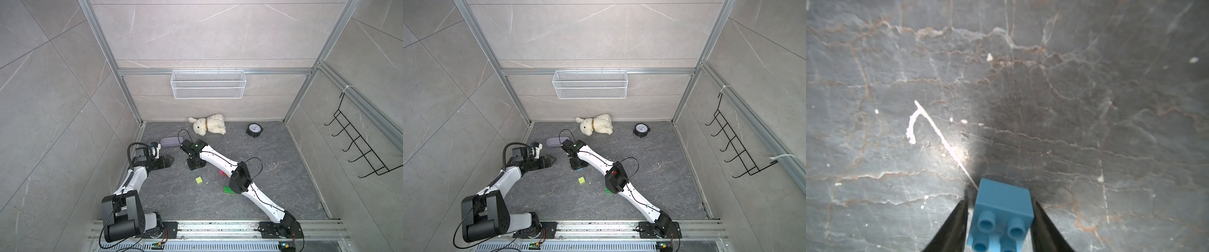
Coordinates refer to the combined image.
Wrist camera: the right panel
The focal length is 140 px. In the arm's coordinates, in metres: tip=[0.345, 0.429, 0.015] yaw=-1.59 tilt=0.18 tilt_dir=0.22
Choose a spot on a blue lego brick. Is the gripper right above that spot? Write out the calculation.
Blue lego brick: pixel (1002, 210)
Going straight down, the gripper lands at: (1000, 206)
Offset right in the picture ≈ 0.002 m
Offset up in the picture ≈ 0.014 m (measured parallel to the ground, though from here the point appears below the landing spot)
Picture right, in the arm's axes = (cos(yaw), sin(yaw)) = (cos(-1.59), sin(-1.59)) = (-0.019, -1.000)
Picture up, in the arm's axes = (-sin(yaw), cos(yaw)) = (1.000, -0.019)
Move = offset right × picture right + offset up × picture up = 0.002 × (-0.019, -1.000) + 0.014 × (1.000, -0.019) = (0.014, -0.002) m
Goal = tip + move = (0.345, 0.429) + (0.014, -0.002) = (0.359, 0.427) m
Distance to move = √(0.014² + (-0.002)²) = 0.014 m
Lined up (within 0.02 m)? 0.014 < 0.02, so yes
